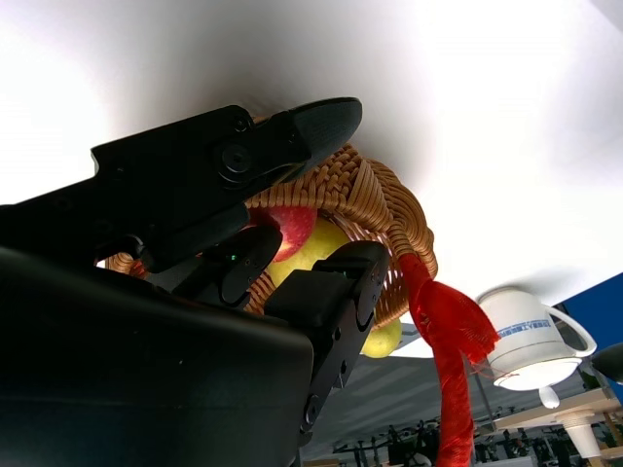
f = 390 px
In this picture, how far from the camera is pixel (331, 319)?
[A] 107 millimeters
[B] 74 millimeters
Answer: [A] 107 millimeters
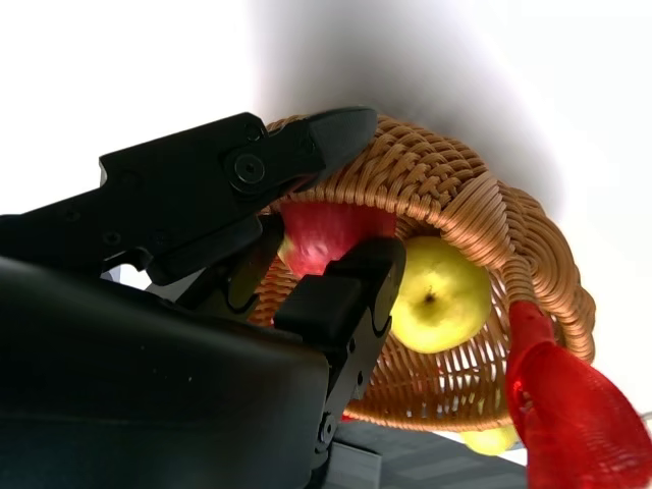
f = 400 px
In this picture, how far from the camera is the red apple at (326, 226)?
[A] 253 millimeters
[B] 147 millimeters
Answer: [B] 147 millimeters
